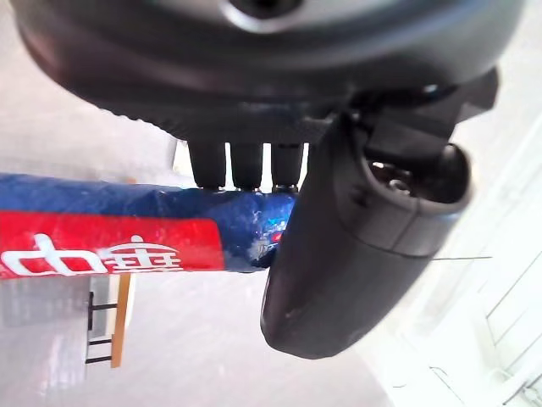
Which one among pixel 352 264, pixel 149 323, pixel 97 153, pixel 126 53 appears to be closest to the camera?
pixel 126 53

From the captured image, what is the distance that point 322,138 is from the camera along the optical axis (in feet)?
0.202

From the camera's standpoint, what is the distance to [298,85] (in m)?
0.045

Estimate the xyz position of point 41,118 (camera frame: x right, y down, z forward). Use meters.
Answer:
(-0.280, -0.118, 0.298)

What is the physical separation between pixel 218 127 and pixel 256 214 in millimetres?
55

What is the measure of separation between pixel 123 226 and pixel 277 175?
0.233ft

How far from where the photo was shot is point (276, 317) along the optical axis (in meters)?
0.085

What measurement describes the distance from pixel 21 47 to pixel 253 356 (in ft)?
2.269

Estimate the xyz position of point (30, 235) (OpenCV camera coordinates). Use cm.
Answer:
(-8.8, 0.7, 8.9)

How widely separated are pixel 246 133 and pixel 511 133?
91.8 cm

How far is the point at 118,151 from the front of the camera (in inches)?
13.91

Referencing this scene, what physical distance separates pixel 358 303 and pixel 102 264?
0.322 feet

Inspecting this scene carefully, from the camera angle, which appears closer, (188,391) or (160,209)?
(160,209)

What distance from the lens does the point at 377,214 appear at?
5.3cm

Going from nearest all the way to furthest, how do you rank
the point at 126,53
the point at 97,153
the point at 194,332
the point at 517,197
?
1. the point at 126,53
2. the point at 97,153
3. the point at 194,332
4. the point at 517,197

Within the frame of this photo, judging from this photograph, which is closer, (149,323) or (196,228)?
(196,228)

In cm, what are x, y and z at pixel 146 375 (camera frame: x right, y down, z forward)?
(-26.5, 33.8, 52.9)

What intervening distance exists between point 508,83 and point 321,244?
2.722 ft

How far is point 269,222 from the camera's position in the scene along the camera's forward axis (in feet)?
0.366

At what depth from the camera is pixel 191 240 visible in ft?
0.337

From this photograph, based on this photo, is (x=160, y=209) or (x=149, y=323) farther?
(x=149, y=323)

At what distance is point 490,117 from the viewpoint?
61.2 cm

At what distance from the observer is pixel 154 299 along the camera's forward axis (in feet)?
1.556
